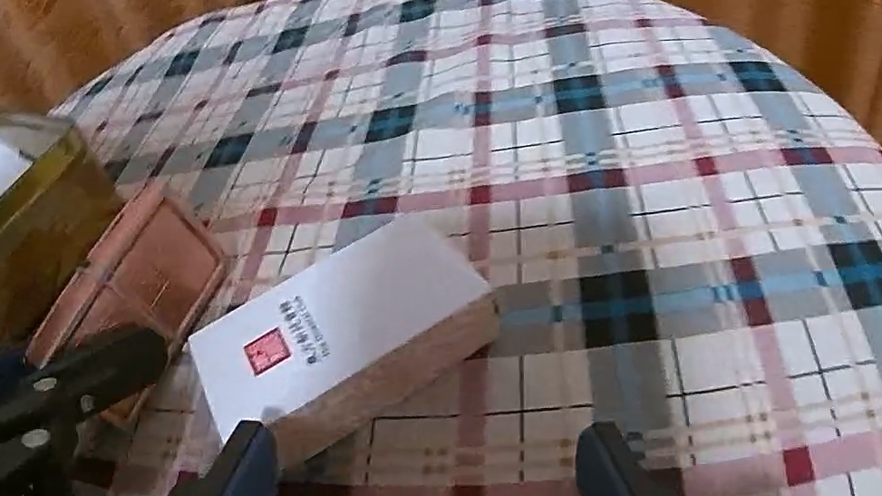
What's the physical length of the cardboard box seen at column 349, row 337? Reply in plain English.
It measures roughly 3.0 inches.
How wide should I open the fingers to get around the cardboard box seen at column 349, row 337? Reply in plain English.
Approximately 1.7 inches.
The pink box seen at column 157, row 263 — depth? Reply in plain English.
Maybe 6.5 inches.
